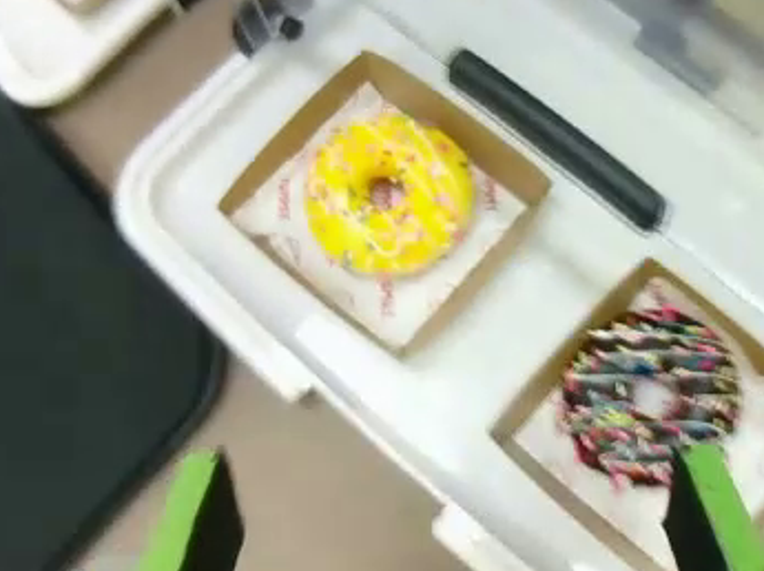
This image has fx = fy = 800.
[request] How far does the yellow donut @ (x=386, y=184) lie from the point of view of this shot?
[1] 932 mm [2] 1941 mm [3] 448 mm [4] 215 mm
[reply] 3
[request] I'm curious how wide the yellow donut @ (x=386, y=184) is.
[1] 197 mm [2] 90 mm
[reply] 2
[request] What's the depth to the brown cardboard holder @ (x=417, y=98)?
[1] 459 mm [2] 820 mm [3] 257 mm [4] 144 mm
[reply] 1
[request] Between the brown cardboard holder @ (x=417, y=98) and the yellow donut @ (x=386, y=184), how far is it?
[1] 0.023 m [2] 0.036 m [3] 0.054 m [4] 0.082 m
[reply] 3
